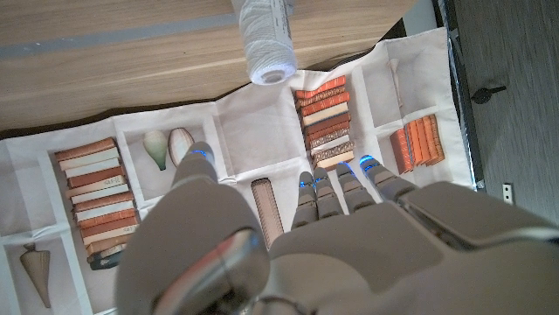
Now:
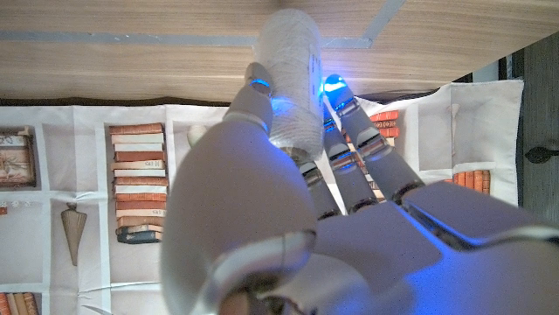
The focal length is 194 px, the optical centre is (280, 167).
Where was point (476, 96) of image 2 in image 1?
[411, 49]
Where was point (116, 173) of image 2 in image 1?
[74, 200]
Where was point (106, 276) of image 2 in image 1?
[86, 309]
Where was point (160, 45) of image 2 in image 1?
[79, 48]
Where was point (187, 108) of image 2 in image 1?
[136, 115]
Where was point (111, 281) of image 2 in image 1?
[94, 312]
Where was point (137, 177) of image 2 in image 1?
[98, 198]
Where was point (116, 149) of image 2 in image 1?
[68, 175]
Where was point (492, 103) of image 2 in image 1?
[425, 53]
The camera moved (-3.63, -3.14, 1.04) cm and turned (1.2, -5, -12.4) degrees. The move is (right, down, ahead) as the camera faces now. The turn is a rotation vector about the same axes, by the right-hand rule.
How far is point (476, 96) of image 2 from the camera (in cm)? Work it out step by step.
In image 1: (411, 49)
Lens distortion: small, but non-square pixels can throw off triangulation
Depth ≈ 46.8 cm
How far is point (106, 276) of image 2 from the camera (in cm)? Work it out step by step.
In image 1: (86, 309)
Lens distortion: small, but non-square pixels can throw off triangulation
Depth ≈ 45.3 cm
